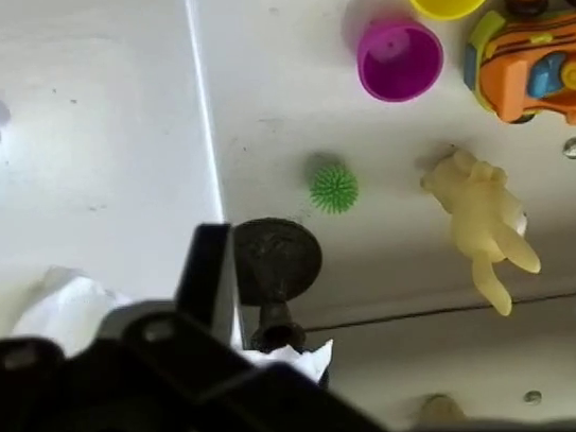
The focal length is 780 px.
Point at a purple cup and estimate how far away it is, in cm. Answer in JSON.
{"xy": [400, 61], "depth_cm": 54.7}
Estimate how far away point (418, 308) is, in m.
0.71
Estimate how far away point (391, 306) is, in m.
0.70
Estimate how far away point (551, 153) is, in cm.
63.2
